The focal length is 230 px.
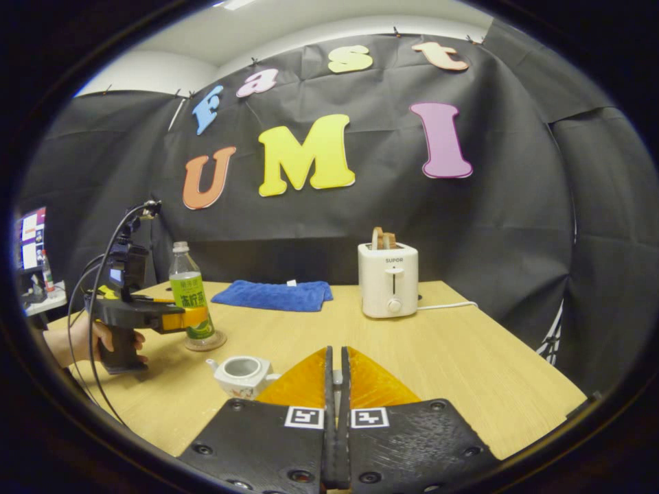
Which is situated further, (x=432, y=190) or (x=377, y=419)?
(x=432, y=190)

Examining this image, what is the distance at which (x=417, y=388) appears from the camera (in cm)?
20.8

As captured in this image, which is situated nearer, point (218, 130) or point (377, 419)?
point (377, 419)

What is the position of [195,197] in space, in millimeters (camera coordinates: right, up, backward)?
(-626, 283, -909)

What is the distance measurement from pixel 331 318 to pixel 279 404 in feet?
1.38

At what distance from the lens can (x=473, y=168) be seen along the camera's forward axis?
0.54 meters

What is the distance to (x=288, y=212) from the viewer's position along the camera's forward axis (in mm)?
767

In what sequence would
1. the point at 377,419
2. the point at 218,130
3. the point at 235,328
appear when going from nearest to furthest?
the point at 377,419 < the point at 235,328 < the point at 218,130

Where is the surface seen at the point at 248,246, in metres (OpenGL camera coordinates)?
(-0.306, 0.007, -0.821)

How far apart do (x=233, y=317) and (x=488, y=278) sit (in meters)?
0.75

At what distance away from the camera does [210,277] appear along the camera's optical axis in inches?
35.53

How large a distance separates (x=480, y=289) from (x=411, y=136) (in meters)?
0.59

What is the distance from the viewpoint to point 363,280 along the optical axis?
1.607 ft

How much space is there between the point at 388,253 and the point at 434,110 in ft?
1.83

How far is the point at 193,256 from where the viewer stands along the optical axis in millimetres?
919

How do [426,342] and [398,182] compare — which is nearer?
[426,342]

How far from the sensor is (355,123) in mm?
663

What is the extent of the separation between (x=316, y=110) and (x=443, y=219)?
2.104ft

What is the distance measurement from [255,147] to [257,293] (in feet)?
2.14

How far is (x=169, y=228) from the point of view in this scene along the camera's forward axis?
961 millimetres

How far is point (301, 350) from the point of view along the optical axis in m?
0.34

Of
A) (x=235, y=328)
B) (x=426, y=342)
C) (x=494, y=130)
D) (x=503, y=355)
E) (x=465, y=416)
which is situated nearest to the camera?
(x=465, y=416)

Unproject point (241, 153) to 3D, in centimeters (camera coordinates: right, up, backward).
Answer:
(-36.6, 45.8, -82.9)
